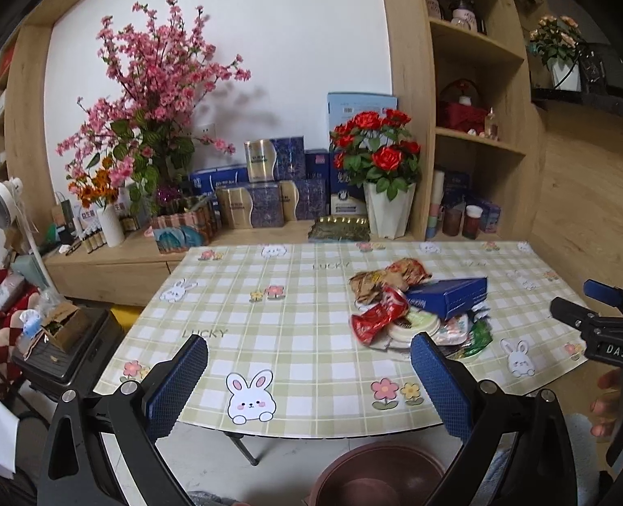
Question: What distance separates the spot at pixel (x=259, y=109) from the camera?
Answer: roughly 90.9 cm

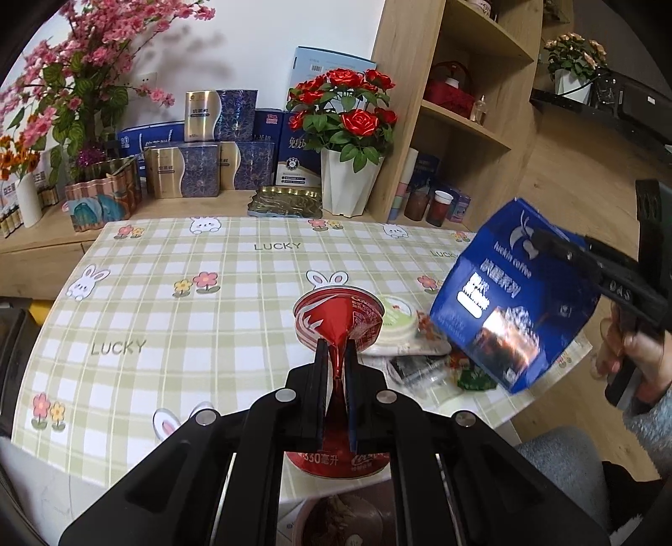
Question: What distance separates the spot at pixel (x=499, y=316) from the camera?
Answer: roughly 20.7 cm

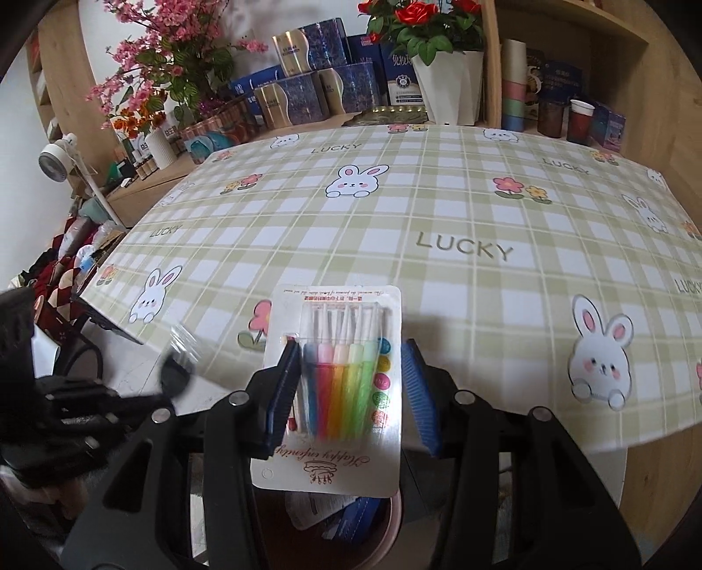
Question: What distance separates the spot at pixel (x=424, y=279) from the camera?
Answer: roughly 21.8 cm

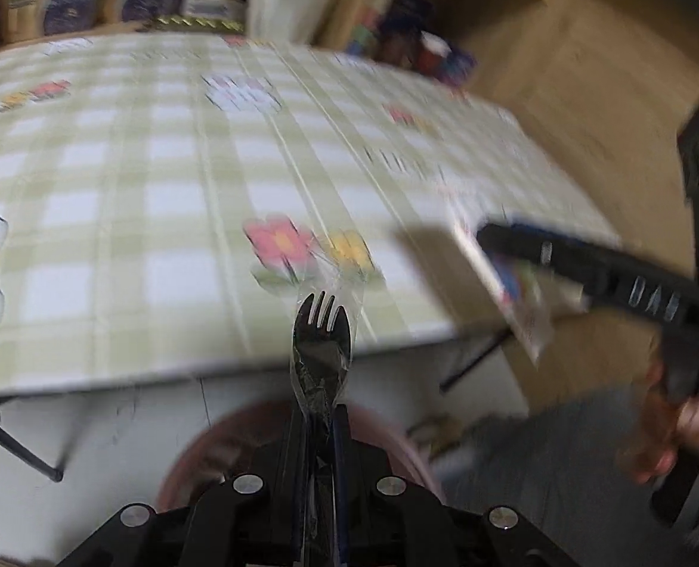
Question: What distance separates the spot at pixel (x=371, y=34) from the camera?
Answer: roughly 63.7 cm

